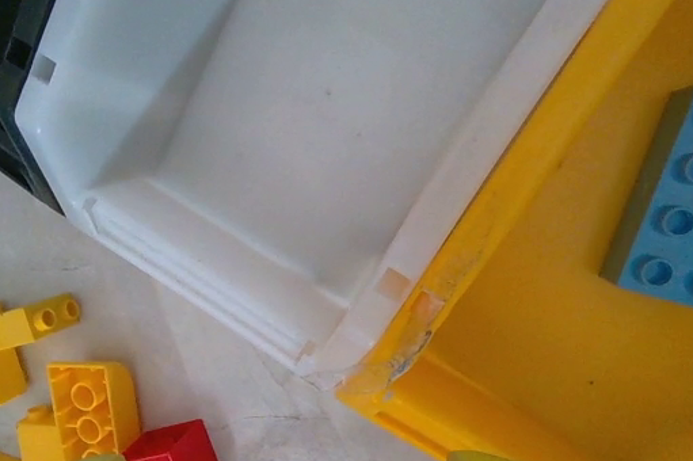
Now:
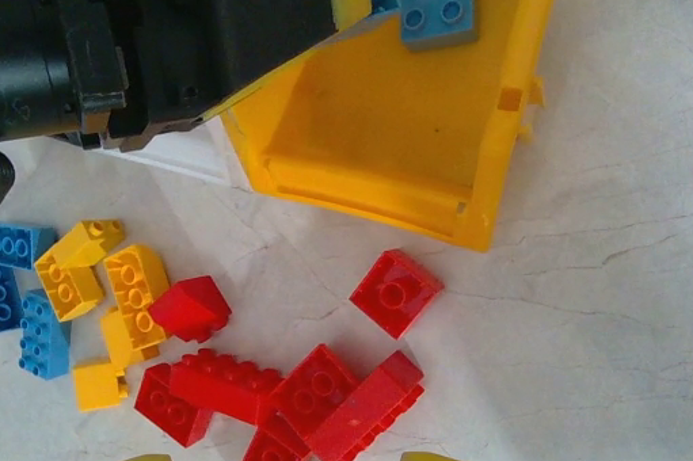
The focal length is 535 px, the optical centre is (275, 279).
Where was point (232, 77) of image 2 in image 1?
moved
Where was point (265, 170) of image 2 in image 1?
[374, 399]
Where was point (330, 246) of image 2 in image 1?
[388, 450]
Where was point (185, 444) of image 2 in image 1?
out of view
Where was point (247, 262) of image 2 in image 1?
[263, 424]
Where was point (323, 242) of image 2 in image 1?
[381, 442]
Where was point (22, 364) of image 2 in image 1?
out of view
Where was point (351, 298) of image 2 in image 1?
out of view
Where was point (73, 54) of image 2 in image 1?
moved
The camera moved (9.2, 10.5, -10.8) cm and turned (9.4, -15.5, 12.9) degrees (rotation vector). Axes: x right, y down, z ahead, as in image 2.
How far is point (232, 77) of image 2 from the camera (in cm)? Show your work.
Same point in image 1: it moved, so can't triangulate
Estimated depth: about 13.8 cm
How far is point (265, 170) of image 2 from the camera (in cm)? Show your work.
Same point in image 1: (374, 399)
Lens distortion: small
Corrected for the turn = (374, 399) rotated by (-9.4, 15.5, -12.9) degrees = (585, 466)
Parallax in x = 585 - 265 = 320 px
Pixels from centre = 585 - 275 = 310 px
Depth = (focal length * move right - pixels from centre * move ahead) / parallax = (535 * 9.2 - 310 * (-10.8)) / 320 = (4922 - (-3348)) / 320 = 8270 / 320 = 25.8 cm
